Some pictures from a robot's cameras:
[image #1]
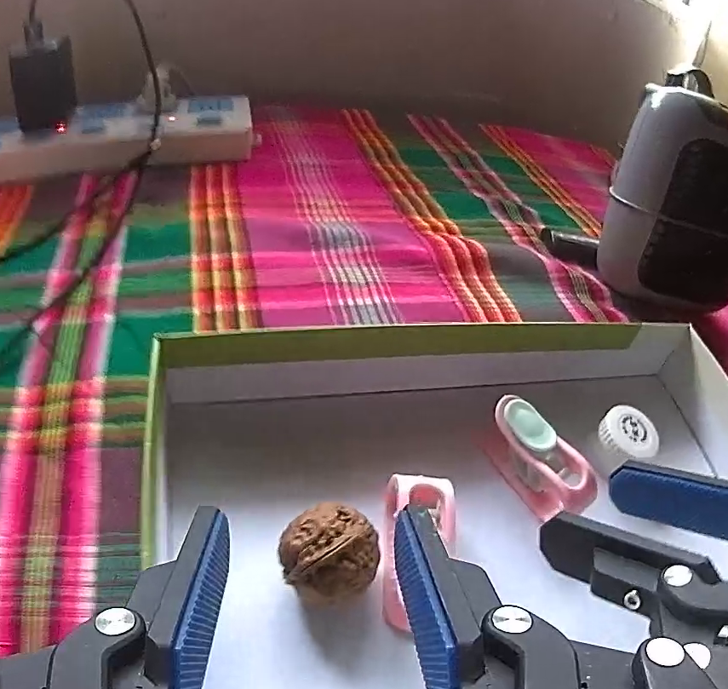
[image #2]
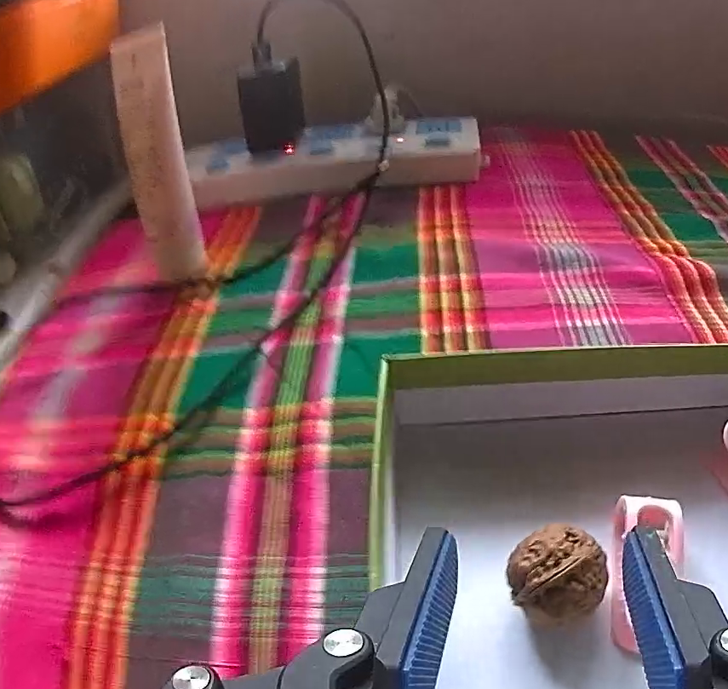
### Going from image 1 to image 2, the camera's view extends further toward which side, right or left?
Left

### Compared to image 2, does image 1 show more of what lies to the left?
No

